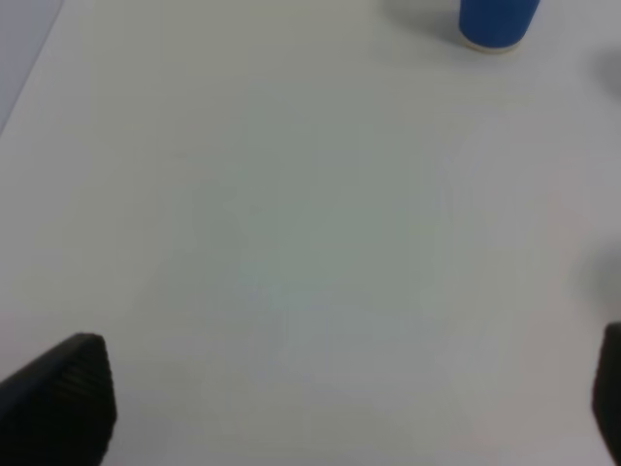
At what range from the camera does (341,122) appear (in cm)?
42.9

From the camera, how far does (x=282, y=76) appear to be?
1.502 feet

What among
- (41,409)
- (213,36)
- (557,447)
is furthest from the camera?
(213,36)

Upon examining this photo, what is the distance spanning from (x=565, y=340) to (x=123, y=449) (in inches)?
9.43

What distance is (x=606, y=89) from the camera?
442 mm

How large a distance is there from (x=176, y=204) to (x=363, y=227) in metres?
0.124

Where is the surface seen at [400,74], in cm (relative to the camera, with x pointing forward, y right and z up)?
(45.5, 6.5, 12.5)

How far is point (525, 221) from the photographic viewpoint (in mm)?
377

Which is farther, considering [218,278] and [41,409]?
[218,278]

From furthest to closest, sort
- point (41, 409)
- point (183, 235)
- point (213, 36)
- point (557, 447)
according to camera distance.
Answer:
point (213, 36)
point (183, 235)
point (557, 447)
point (41, 409)

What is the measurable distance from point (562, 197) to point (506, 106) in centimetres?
8.7

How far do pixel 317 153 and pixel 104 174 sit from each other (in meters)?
0.147

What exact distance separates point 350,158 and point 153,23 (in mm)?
223

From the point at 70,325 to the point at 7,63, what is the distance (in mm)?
232

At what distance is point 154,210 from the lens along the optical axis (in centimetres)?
38.5

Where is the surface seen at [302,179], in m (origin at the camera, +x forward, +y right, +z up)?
(0.399, -0.009, 0.039)

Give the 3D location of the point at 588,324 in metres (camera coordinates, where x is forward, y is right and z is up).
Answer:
(0.334, 0.153, -0.049)

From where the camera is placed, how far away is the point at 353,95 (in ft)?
1.458

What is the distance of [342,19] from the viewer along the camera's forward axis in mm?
499

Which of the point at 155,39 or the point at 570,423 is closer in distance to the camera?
the point at 570,423

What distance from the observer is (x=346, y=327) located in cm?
33.3

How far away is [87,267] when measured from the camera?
35.8 centimetres

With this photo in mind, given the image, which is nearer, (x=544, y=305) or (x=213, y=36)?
(x=544, y=305)
